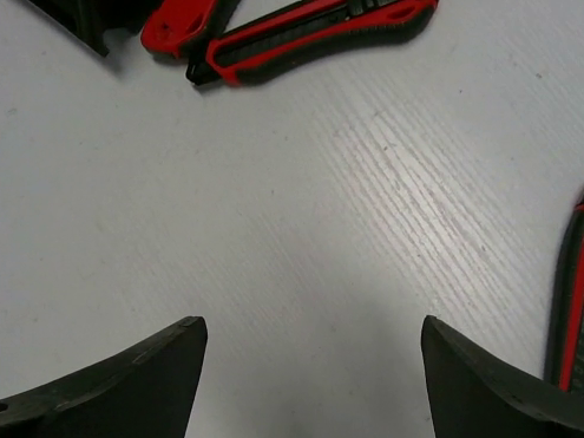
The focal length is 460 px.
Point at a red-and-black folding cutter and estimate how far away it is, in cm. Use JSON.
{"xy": [335, 20], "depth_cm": 26.8}
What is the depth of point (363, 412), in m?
0.28
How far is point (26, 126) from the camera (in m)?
0.31
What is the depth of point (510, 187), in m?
0.27
